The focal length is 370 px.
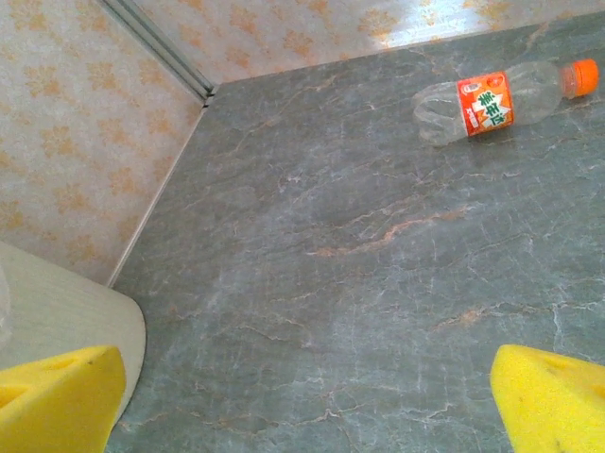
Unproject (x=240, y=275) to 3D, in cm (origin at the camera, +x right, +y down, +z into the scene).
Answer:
(-8.3, 6.5, 46.8)

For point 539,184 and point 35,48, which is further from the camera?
point 35,48

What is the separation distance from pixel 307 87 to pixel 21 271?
44.4cm

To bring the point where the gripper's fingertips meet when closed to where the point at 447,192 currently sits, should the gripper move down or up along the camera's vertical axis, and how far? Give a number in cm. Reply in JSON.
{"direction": "up", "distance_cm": 6.7}

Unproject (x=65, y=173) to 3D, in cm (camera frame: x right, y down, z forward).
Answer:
(-40.8, -8.5, 62.1)

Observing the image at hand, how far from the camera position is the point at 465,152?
1.253 ft

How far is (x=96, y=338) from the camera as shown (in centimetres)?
43.5

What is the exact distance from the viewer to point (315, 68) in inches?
23.35

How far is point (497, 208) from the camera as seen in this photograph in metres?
0.34

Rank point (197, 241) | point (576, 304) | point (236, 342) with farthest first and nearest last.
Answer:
point (197, 241) → point (236, 342) → point (576, 304)

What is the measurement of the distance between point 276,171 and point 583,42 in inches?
14.70

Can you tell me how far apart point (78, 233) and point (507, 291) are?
0.67 m

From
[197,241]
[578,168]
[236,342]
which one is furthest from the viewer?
[197,241]

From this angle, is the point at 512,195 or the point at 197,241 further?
the point at 197,241

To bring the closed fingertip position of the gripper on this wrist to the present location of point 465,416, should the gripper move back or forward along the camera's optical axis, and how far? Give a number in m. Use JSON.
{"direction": "forward", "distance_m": 0.185}

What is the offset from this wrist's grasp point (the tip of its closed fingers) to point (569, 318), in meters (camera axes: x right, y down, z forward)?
(0.196, 0.036, 0.179)

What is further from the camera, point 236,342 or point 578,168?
point 236,342

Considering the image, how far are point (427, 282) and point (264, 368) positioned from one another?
0.19 metres

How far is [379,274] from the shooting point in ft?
1.21

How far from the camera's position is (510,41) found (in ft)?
1.37

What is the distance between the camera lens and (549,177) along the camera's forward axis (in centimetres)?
32.6

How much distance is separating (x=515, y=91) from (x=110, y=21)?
26.21 inches

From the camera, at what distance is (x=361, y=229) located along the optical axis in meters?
0.41

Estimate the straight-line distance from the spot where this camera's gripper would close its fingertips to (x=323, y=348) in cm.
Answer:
28.5

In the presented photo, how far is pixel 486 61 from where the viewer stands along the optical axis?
422mm

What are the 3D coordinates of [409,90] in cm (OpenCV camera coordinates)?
(13.0, -16.8, 46.3)

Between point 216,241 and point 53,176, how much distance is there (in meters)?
0.32
